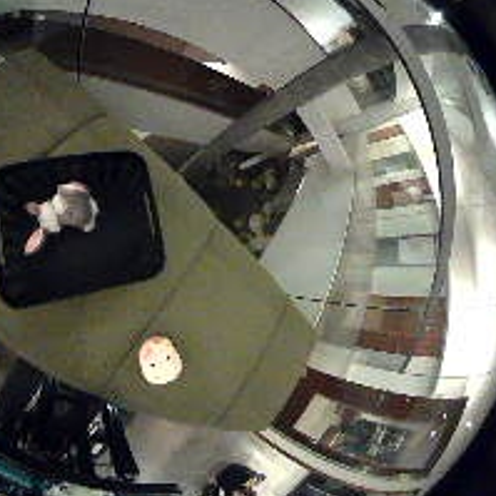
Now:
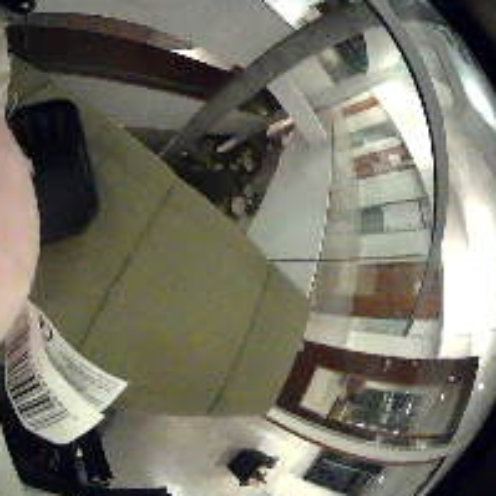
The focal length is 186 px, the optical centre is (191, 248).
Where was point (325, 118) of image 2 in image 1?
[349, 144]
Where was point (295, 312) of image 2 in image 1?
[302, 343]
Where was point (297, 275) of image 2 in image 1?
[309, 307]
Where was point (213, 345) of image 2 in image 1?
[228, 367]
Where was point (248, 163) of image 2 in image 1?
[268, 181]
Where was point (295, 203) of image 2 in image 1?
[313, 229]
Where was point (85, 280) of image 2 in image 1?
[134, 309]
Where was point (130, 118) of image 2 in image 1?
[156, 129]
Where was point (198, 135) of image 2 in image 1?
[221, 152]
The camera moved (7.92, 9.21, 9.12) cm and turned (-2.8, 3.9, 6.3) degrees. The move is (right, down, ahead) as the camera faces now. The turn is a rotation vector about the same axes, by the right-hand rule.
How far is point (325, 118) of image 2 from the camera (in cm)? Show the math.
Same point in image 1: (349, 144)
Lens distortion: too large to triangulate
Estimated depth ≈ 417.2 cm
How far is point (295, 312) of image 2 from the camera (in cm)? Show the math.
Same point in image 1: (302, 343)
Lens distortion: too large to triangulate
Estimated depth ≈ 92.6 cm
